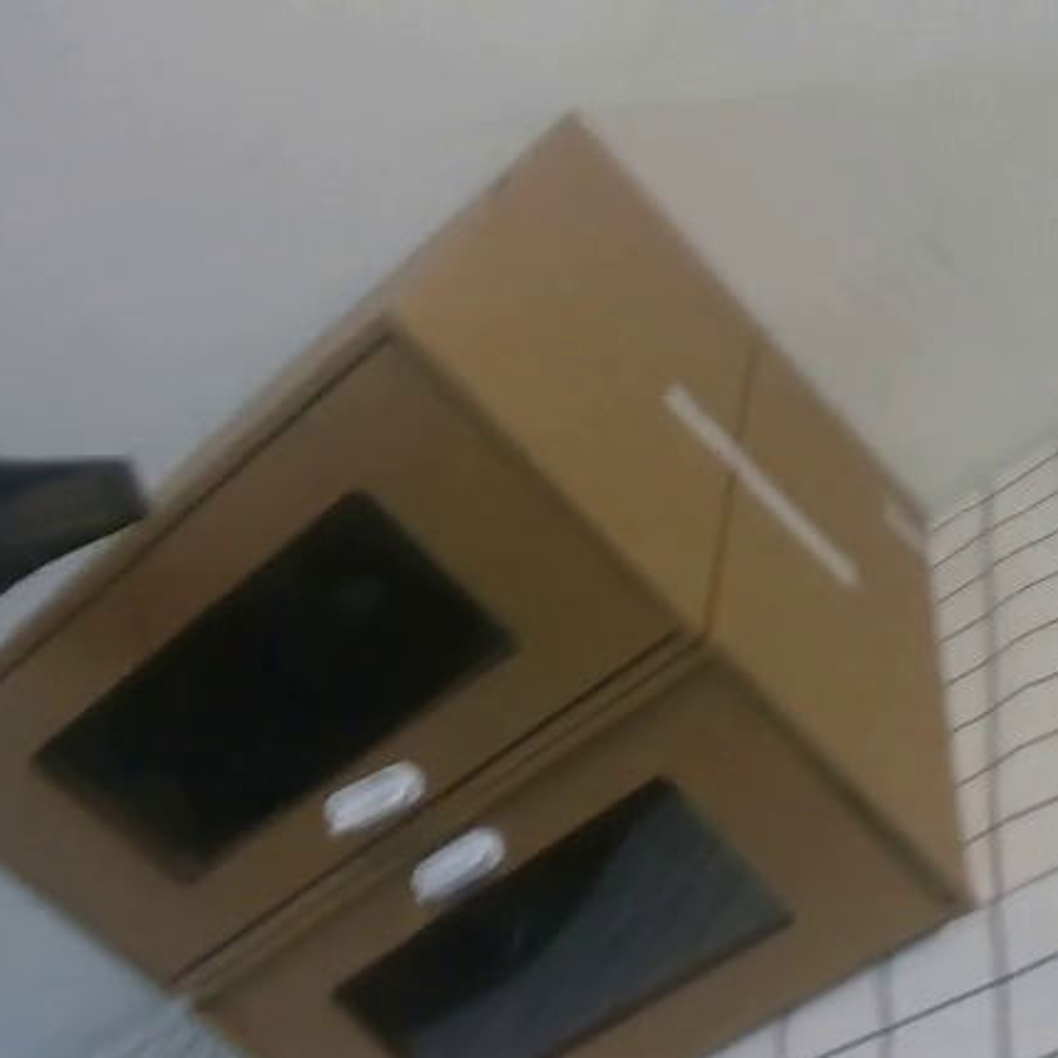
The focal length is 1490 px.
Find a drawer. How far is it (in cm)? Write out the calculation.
Pixel: (384, 594)
Edges: (154, 544), (392, 815)
Apparent span = √((392 − 154)² + (815 − 544)²) = 361 px
Real span ≈ 11.9 cm
Distance = focal length × real span ÷ apparent span = 1490 × 11.9 ÷ 361 = 49.1 cm
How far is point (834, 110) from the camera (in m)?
0.69
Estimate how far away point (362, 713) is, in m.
0.49
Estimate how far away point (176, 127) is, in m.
0.71
